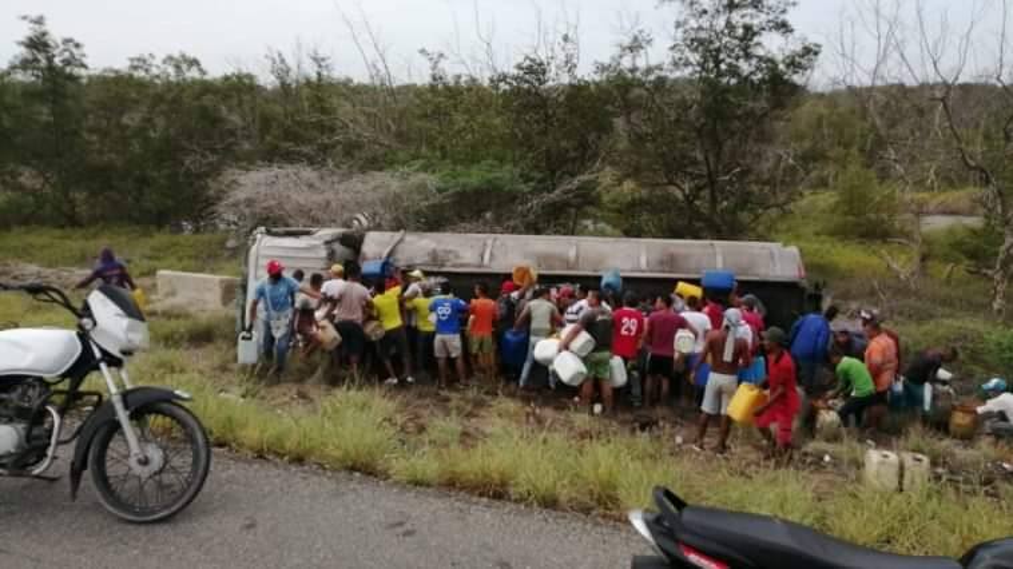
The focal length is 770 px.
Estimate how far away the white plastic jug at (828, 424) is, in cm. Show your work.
Endpoints: (828, 408), (828, 440)
Actual span ≈ 33.7 cm
Span in the image = 440 − 408 = 32 px
Depth = focal length × actual span ÷ span in the image = 770 × 33.7 ÷ 32 = 810.9 cm
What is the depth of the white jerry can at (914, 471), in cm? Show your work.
Endpoints: (916, 452), (916, 490)
Actual span ≈ 26.5 cm
Span in the image = 490 − 452 = 38 px
Depth = focal length × actual span ÷ span in the image = 770 × 26.5 ÷ 38 = 537.0 cm
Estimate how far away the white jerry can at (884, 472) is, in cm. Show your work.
Endpoints: (882, 448), (882, 489)
Actual span ≈ 29.5 cm
Span in the image = 489 − 448 = 41 px
Depth = focal length × actual span ÷ span in the image = 770 × 29.5 ÷ 41 = 554.0 cm
